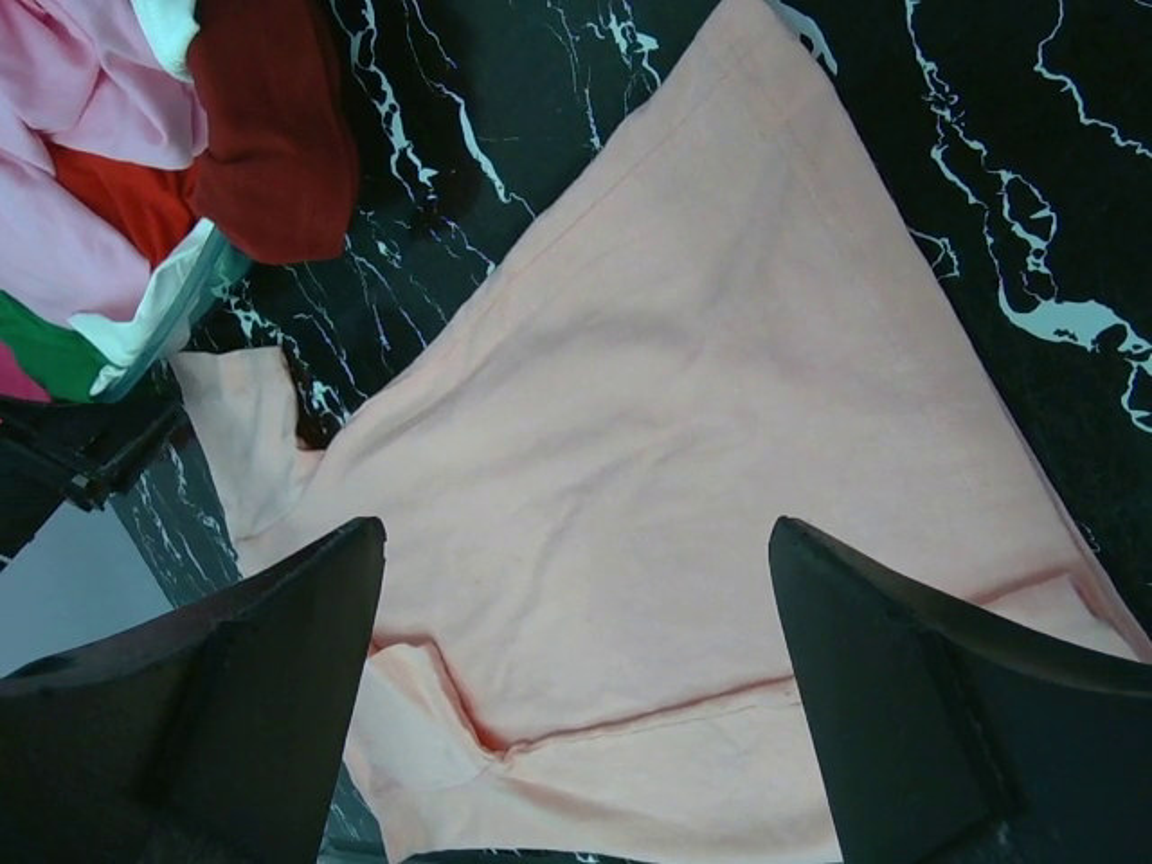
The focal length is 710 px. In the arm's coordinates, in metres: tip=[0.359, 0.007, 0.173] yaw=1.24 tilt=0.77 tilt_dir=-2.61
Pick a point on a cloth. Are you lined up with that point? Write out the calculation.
Cloth: at (278, 184)
Where the gripper would land if it went straight down: (824, 357)
Offset right in the image ~ -0.232 m
Offset up in the image ~ 0.061 m
Image right, in the arm's axes = (cos(yaw), sin(yaw)) = (cos(1.24), sin(1.24)) = (0.325, 0.946)
Image up, in the arm's axes = (-sin(yaw), cos(yaw)) = (-0.946, 0.325)
Move = offset right * image right + offset up * image up = -0.232 * (0.325, 0.946) + 0.061 * (-0.946, 0.325) = (-0.133, -0.200) m
Target = tip + move = (0.359, 0.007) + (-0.133, -0.200) = (0.226, -0.193) m
Distance to move = sqrt((-0.133)**2 + (-0.200)**2) = 0.240 m
Lined up (within 0.02 m)? 0.240 >= 0.02, so no
